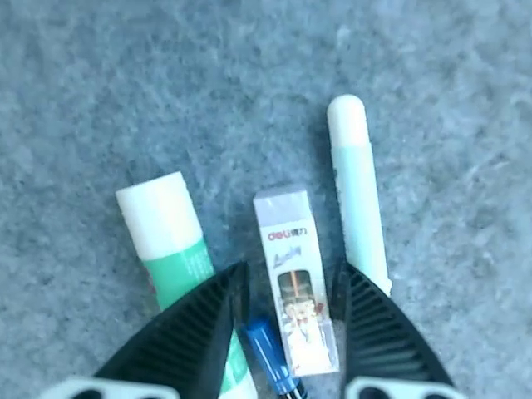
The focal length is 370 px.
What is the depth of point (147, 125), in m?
0.115
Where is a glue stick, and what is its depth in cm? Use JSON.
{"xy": [171, 237], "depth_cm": 10.4}
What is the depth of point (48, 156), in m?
0.116
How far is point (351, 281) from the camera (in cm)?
11.1
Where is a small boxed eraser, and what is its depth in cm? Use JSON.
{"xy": [294, 274], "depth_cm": 11.0}
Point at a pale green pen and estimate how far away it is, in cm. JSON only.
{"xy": [357, 194], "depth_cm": 11.1}
